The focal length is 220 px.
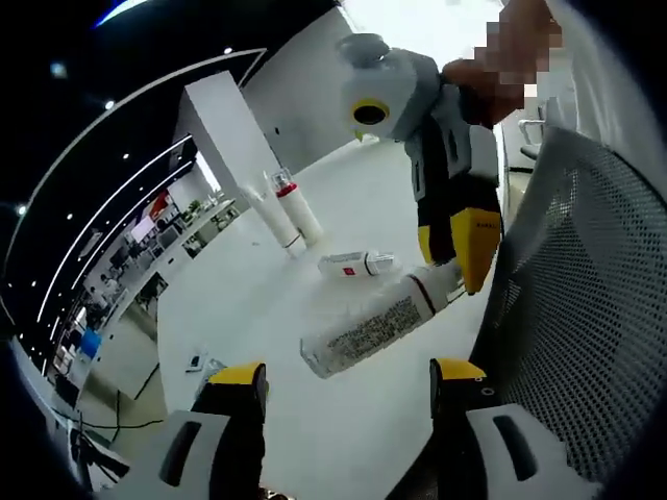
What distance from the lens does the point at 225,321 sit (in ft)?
1.232

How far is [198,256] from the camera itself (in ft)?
2.911

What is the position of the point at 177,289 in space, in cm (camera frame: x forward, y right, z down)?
(69.7, -67.0, 10.5)

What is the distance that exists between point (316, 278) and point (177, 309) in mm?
535

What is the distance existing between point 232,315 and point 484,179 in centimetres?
43.4

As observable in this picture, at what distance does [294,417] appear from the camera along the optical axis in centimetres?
18.7

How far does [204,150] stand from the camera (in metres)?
2.260

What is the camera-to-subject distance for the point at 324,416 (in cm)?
17.8

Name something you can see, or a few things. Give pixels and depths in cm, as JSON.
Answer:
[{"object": "white table", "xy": [261, 313], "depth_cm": 34.8}, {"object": "tall white bottle", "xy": [369, 325], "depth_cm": 12.2}, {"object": "small tube", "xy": [355, 264], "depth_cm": 30.4}]

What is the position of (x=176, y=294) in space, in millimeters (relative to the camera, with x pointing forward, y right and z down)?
(660, -642, 120)

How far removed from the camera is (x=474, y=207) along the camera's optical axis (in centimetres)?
10.0

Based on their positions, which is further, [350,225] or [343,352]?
[350,225]

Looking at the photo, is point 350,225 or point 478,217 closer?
point 478,217

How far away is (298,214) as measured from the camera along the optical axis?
41.4cm

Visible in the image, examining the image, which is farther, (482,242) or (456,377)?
(482,242)

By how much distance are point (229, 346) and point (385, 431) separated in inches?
11.13

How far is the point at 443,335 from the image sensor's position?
19.4 cm

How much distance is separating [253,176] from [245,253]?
30.3 centimetres
